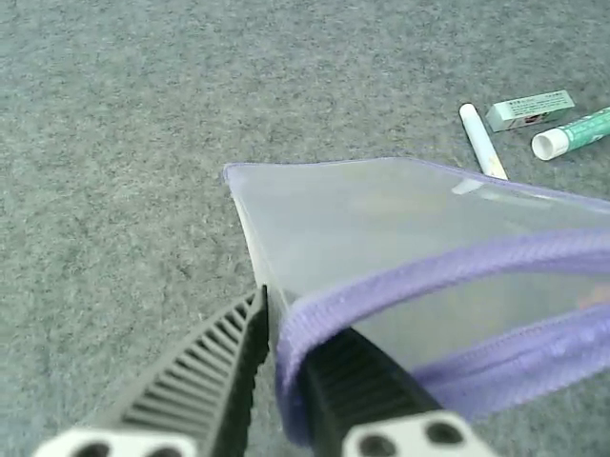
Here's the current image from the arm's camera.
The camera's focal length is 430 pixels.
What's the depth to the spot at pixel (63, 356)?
244 millimeters, roughly.

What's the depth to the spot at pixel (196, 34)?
370 millimeters, roughly.

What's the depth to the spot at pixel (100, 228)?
282 millimeters, roughly.

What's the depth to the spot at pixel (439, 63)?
357 millimeters, roughly.

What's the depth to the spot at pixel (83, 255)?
272 millimeters, roughly.

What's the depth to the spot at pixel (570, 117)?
332 millimeters, roughly.

